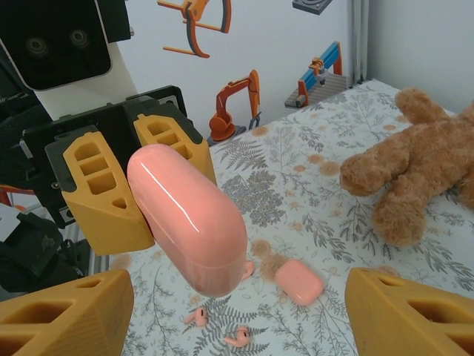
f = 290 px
Along the approach direction, how far is the earbuds past the fingertips?
Answer: approximately 189 mm
From the fingertips, how far forward (along the gripper axis) is the teddy bear?
Answer: approximately 276 mm
From the fingertips, how far forward (along the gripper axis) is the pink charging case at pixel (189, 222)?
Answer: approximately 6 mm
Is the arm lined up on the pink charging case, give or take 11 mm? Return a boolean.
Answer: false
What's the sideways correction so the jaws line up with the teddy bear?
Answer: 235 mm right
